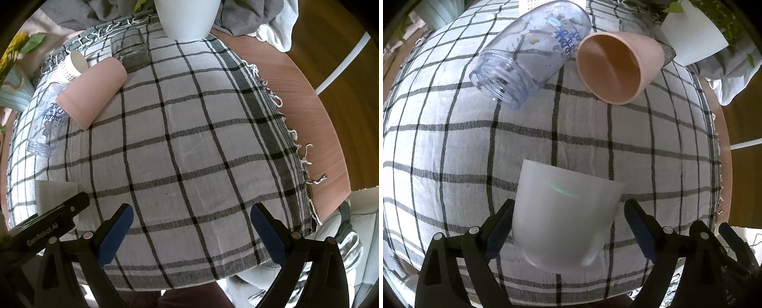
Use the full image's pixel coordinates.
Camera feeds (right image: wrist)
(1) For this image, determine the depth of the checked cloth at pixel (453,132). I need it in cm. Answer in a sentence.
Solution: The checked cloth at pixel (453,132) sits 11.2 centimeters from the camera.
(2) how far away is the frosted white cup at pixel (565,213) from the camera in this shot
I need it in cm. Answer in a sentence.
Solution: The z-distance from the camera to the frosted white cup at pixel (565,213) is 7.0 centimeters.
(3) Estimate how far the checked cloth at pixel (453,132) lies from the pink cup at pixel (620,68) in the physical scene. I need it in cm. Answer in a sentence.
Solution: The pink cup at pixel (620,68) and the checked cloth at pixel (453,132) are 19.3 centimeters apart.
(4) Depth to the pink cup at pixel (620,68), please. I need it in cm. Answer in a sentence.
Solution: Seen from the camera, the pink cup at pixel (620,68) lies at a depth of 13.5 centimeters.
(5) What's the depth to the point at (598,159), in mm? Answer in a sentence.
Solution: The point at (598,159) lies at roughly 138 millimeters from the camera.
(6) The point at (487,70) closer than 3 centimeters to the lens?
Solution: No
